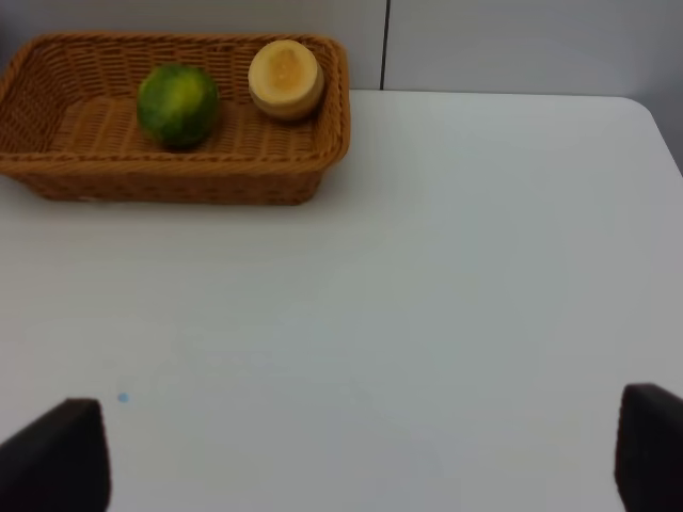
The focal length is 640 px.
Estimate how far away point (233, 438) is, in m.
0.394
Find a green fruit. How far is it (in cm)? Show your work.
Location: (178, 101)
Endpoints: (175, 147), (180, 65)
Apparent size = sqrt((180 - 175)^2 + (147 - 65)^2) = 82 px
Real size ≈ 7.0 cm
Distance = focal length * real size / apparent size = 640 * 7.0 / 82 = 54.6 cm
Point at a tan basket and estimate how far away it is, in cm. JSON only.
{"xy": [75, 144], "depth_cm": 57.9}
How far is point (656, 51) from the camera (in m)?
0.609
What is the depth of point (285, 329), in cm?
45.1
